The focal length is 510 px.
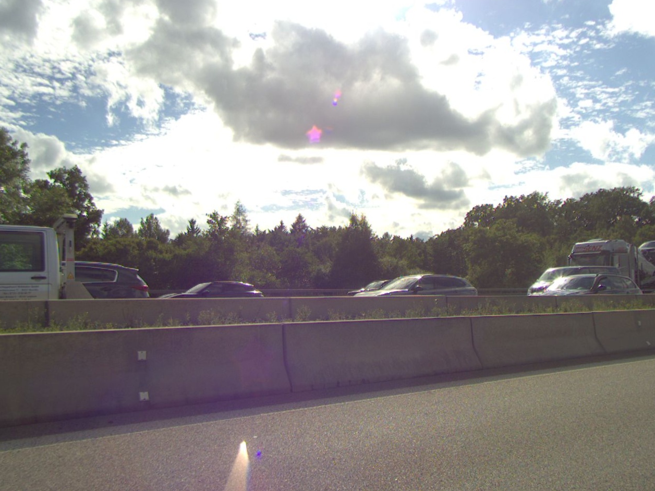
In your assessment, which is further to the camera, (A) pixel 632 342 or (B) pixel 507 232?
(B) pixel 507 232

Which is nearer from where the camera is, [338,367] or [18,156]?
[338,367]

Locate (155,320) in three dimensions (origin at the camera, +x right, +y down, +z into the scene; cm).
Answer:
(-228, 96, 662)

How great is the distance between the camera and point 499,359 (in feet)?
28.2

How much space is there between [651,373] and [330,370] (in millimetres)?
5035

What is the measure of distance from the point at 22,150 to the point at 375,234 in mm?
28060

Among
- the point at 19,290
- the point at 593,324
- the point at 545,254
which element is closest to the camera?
the point at 19,290

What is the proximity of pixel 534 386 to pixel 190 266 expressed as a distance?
2952cm

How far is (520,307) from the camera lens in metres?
10.6

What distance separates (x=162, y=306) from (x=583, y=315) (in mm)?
8039

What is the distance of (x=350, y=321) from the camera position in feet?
23.5

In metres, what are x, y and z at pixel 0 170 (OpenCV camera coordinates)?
(-20.86, -4.59, 31.63)

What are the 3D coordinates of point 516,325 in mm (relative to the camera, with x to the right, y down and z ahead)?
(3272, 1350, 9146)

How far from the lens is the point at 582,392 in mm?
6743

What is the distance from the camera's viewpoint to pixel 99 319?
639 cm

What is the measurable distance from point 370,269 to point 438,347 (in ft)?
116

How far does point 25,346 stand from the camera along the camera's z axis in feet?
15.9

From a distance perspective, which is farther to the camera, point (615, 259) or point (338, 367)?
point (615, 259)

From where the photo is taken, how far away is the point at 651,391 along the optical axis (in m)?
6.86

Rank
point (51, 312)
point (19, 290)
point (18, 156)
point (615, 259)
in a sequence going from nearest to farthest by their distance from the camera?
point (51, 312)
point (19, 290)
point (615, 259)
point (18, 156)

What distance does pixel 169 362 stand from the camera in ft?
18.5

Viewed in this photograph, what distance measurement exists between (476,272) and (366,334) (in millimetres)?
47052

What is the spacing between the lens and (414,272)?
46483 millimetres
